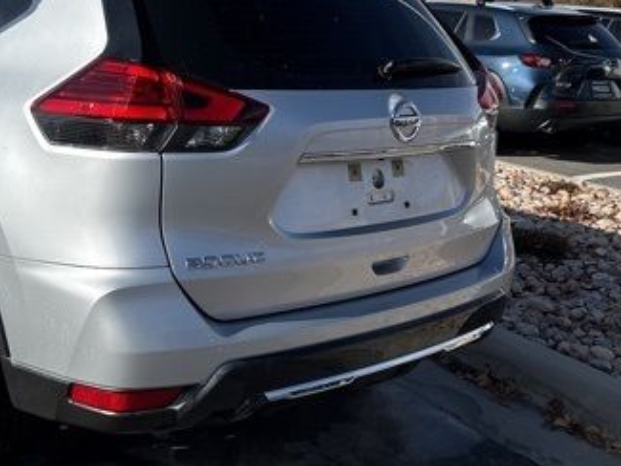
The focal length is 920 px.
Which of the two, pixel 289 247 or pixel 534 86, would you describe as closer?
pixel 289 247

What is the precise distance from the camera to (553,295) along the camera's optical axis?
517cm

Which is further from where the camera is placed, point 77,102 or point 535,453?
point 535,453

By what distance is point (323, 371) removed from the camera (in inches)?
107

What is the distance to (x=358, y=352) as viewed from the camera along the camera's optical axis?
9.16ft

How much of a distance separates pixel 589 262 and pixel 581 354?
1542 millimetres

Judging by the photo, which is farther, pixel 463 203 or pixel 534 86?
pixel 534 86

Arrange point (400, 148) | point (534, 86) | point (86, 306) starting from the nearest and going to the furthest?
point (86, 306), point (400, 148), point (534, 86)

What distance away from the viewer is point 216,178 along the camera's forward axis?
2.41m

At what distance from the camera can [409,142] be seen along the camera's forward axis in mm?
2879

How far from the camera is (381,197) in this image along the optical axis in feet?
9.34

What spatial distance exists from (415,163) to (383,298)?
1.45 ft

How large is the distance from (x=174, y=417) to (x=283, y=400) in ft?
1.09

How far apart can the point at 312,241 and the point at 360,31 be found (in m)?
0.74

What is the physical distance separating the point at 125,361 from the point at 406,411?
1759 mm

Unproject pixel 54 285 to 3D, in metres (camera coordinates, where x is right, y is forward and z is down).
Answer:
(-0.67, 2.38, 0.14)

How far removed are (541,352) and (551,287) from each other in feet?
3.76

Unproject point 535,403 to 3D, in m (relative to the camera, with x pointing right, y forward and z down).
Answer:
(0.91, 3.99, 0.69)

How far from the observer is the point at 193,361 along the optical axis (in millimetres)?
2418

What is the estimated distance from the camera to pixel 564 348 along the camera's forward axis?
4.42 meters

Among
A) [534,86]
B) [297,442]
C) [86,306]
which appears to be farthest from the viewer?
[534,86]

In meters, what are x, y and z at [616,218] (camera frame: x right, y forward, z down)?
(2.20, 7.04, -0.12)

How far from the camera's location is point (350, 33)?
2.89m
